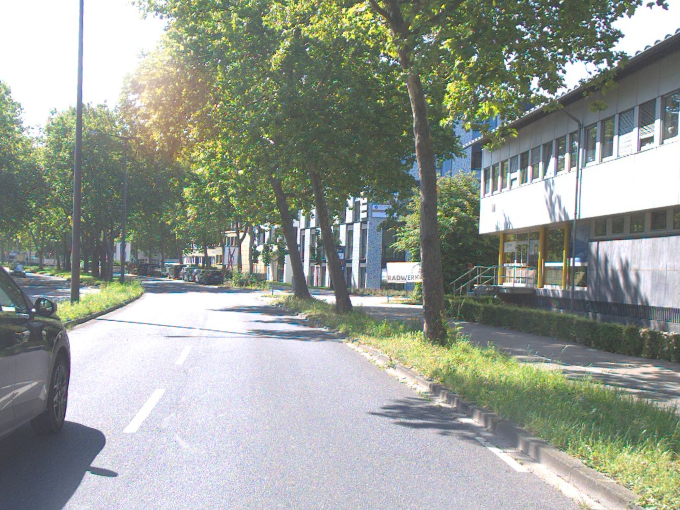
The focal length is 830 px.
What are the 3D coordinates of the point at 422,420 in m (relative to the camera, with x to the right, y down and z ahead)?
(0.92, 1.75, 9.30)

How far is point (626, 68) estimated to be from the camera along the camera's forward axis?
13.7 meters

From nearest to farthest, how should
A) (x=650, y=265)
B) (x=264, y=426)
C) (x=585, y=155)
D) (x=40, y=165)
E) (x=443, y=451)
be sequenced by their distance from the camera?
(x=443, y=451), (x=264, y=426), (x=650, y=265), (x=585, y=155), (x=40, y=165)

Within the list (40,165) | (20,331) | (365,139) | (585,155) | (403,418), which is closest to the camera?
(20,331)

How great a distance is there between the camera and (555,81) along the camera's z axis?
14.5m

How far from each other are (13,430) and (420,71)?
29.1 ft

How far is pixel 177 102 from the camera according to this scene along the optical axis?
25.1m

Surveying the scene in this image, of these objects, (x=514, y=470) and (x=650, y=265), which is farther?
(x=650, y=265)

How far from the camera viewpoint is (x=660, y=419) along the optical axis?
8.08m

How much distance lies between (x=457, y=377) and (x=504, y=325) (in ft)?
55.2

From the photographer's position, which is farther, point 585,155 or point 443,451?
point 585,155

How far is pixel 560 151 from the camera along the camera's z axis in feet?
119

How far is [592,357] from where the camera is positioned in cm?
1784

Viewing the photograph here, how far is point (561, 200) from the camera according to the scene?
3537cm

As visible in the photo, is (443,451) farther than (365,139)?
No

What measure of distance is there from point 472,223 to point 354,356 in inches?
1460

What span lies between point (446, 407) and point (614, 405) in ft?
6.33

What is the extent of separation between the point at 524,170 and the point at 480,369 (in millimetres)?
28981

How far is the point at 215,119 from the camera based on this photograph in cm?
2990

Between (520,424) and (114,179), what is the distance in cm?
6365

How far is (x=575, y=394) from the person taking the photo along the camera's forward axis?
10.00 meters

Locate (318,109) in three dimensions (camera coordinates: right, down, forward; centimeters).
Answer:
(-69, -449, 2715)

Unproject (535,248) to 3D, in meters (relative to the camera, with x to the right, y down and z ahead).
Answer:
(9.37, -0.32, 40.61)
